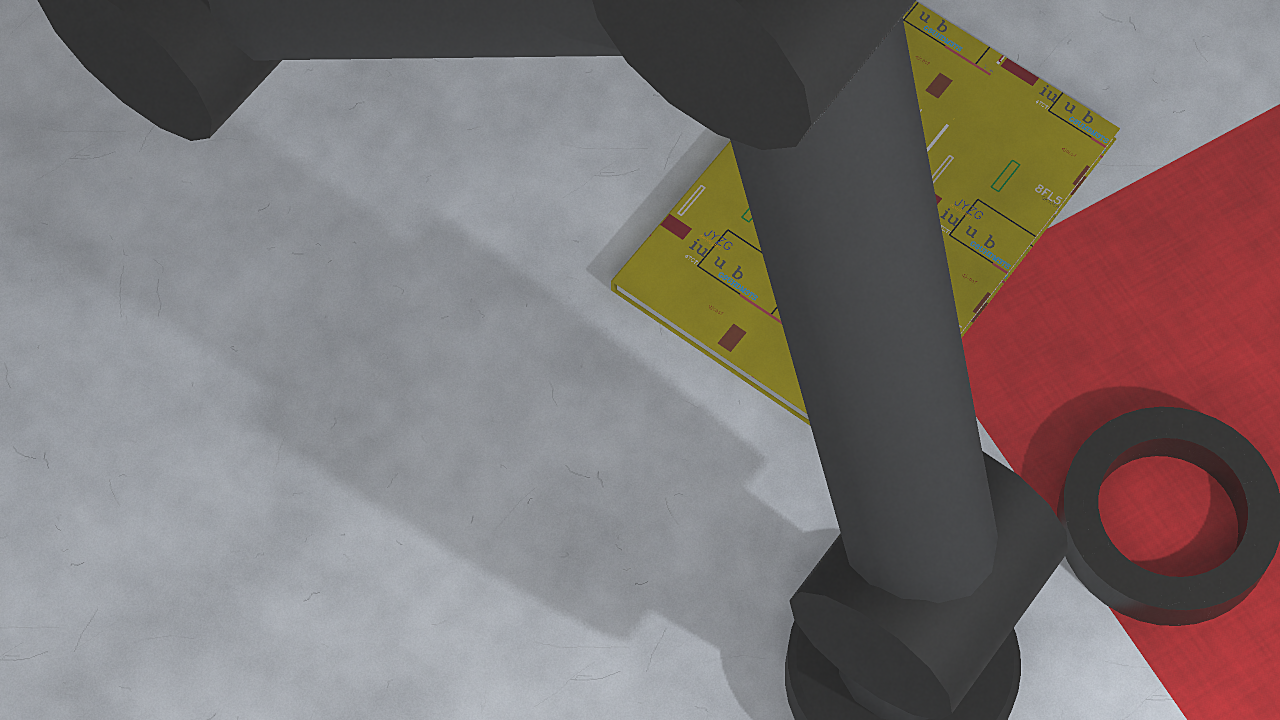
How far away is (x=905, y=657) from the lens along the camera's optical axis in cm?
115.3

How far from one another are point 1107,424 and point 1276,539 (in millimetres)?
103

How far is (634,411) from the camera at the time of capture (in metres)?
1.395

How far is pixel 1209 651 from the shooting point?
134.0cm

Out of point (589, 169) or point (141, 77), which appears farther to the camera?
point (589, 169)

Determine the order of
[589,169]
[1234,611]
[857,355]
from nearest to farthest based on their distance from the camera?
[857,355]
[1234,611]
[589,169]

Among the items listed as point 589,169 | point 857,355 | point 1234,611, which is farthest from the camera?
point 589,169

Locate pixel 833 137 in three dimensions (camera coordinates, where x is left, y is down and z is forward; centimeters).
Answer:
(-6.4, -7.4, 88.3)

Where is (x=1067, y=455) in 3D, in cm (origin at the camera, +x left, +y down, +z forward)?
(-22.3, 5.0, 138.5)

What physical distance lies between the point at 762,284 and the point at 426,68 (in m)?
0.232

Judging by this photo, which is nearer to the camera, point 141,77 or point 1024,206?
point 141,77

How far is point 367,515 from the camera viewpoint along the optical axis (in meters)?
1.369

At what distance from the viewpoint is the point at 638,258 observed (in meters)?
1.419

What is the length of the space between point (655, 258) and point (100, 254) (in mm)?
300

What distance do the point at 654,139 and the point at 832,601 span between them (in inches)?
15.33

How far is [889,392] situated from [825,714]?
1.052 ft

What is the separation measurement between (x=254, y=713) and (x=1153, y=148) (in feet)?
1.890

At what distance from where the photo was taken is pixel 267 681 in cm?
133.1

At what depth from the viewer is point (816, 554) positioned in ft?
4.466

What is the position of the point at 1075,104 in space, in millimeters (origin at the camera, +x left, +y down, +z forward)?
(-240, -141, 1460)

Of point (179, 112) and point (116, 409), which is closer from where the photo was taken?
point (179, 112)

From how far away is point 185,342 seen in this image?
141.0 cm

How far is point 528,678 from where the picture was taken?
1332 millimetres
